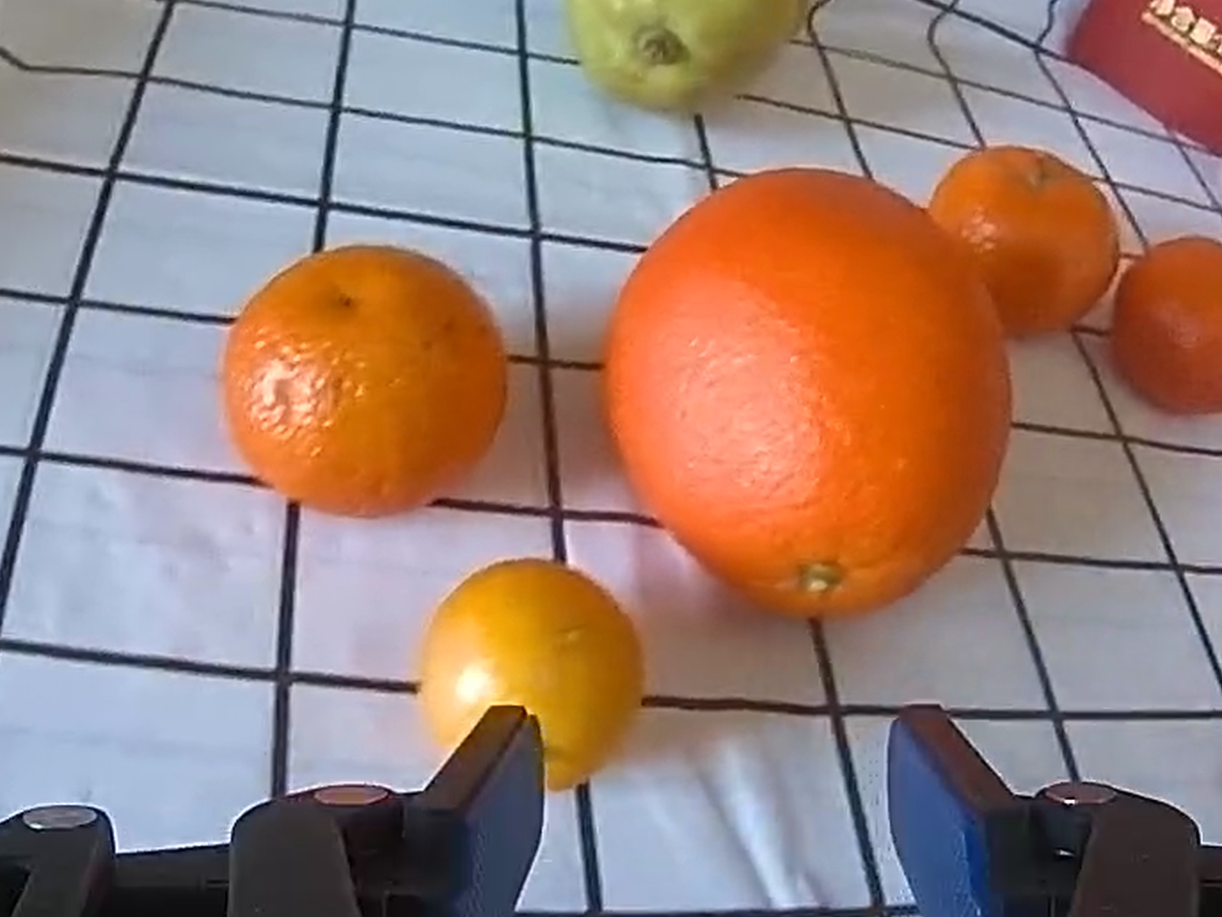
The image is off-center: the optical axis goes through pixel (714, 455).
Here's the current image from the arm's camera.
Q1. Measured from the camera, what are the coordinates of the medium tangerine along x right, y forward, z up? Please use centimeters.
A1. (-5.3, 20.3, 0.5)

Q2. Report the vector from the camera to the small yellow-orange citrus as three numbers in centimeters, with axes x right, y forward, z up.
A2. (-2.4, 18.5, -3.6)

